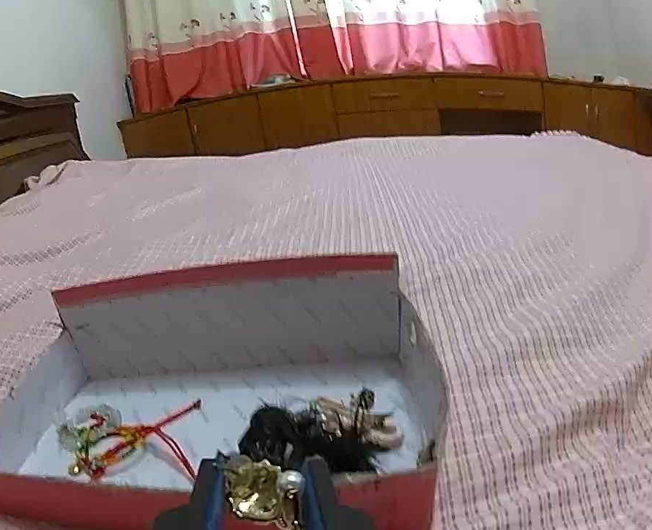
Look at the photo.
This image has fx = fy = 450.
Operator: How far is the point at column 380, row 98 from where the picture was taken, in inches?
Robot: Around 85 in
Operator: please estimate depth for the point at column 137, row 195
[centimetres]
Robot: Around 100 cm
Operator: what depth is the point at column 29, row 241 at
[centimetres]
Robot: Around 67 cm
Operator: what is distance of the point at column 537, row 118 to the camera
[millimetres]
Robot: Around 2153 mm
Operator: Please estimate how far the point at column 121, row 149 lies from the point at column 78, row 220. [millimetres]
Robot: Around 1598 mm
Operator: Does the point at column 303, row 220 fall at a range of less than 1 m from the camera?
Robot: Yes
